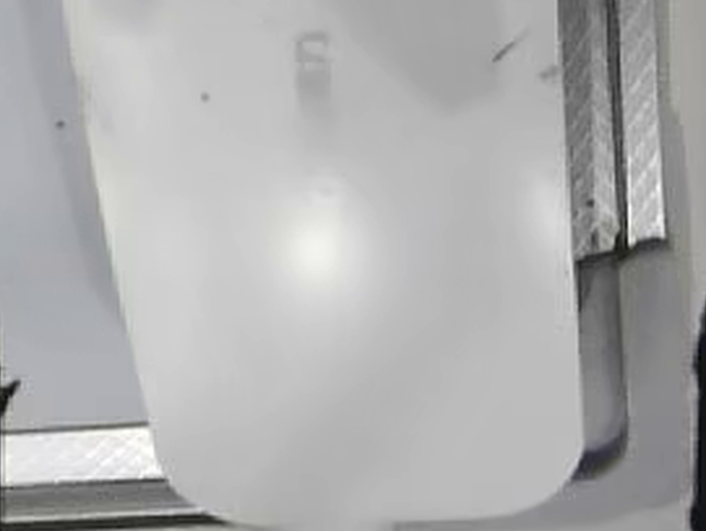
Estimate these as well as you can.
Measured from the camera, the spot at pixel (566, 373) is 0.186 m away.
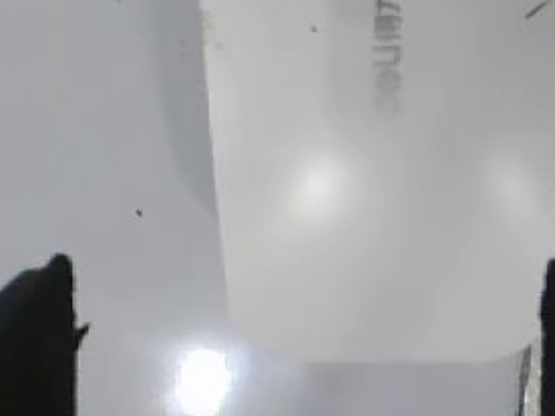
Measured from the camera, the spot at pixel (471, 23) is 0.177 m away.
